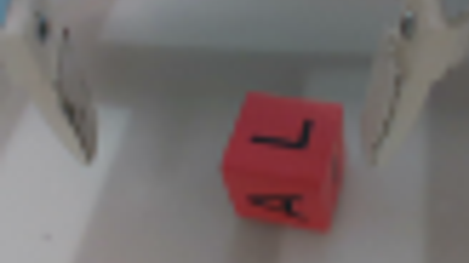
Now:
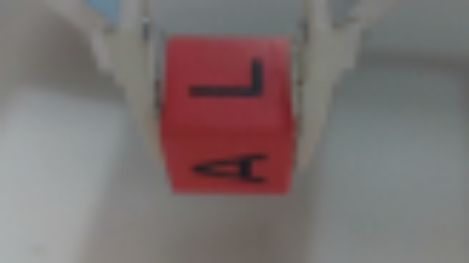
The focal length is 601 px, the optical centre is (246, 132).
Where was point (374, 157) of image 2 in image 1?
[349, 147]
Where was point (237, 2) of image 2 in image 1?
[230, 12]
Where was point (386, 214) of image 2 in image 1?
[358, 197]
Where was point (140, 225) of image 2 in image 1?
[144, 211]
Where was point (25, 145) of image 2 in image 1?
[45, 144]
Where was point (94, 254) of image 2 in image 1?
[105, 236]
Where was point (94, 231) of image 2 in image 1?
[105, 217]
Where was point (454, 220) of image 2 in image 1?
[418, 201]
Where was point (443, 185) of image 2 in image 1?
[409, 171]
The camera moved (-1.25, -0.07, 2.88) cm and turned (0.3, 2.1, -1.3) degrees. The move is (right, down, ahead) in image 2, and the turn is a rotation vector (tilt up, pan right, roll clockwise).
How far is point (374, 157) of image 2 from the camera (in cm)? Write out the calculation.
In image 1: (349, 147)
Lens distortion: small
With the camera's turn undone = (349, 147) rotated by (-0.3, -2.1, 1.3) degrees = (326, 152)
Disparity in x = 326 − 374 = -48 px
Pixels from centre = 326 − 246 = 80 px
Depth = (focal length × move right − pixels from centre × move ahead) ÷ disparity = (601 × (-1.25) − 80 × 2.88) ÷ (-48) = (-751.25 − 230.4) ÷ (-48) = -981.65 ÷ (-48) = 20.5 cm
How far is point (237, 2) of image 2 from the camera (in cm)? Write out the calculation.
In image 1: (230, 12)
Lens distortion: small
With the camera's turn undone = (230, 12) rotated by (-0.3, -2.1, 1.3) degrees = (211, 15)
Disparity in x = 211 − 237 = -26 px
Pixels from centre = 211 − 246 = -35 px
Depth = (focal length × move right − pixels from centre × move ahead) ÷ disparity = (601 × (-1.25) − (-35) × 2.88) ÷ (-26) = (-751.25 − (-100.8)) ÷ (-26) = -650.45 ÷ (-26) = 25.0 cm
